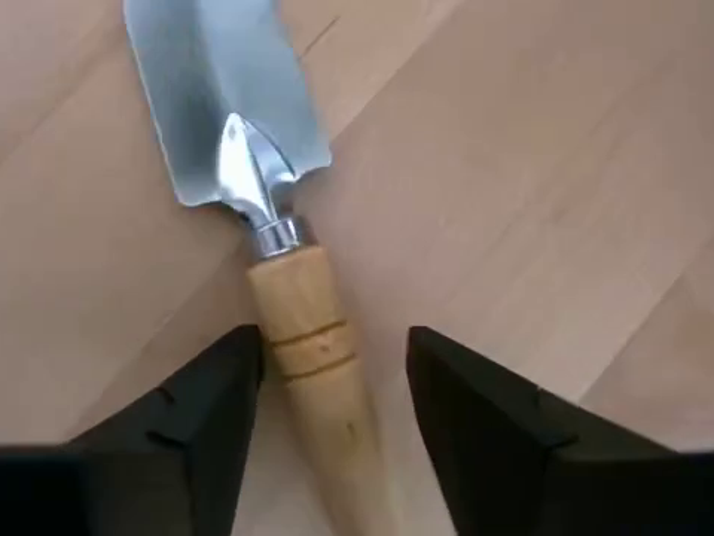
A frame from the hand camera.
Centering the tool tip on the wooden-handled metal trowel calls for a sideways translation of 20 millimeters to the left.
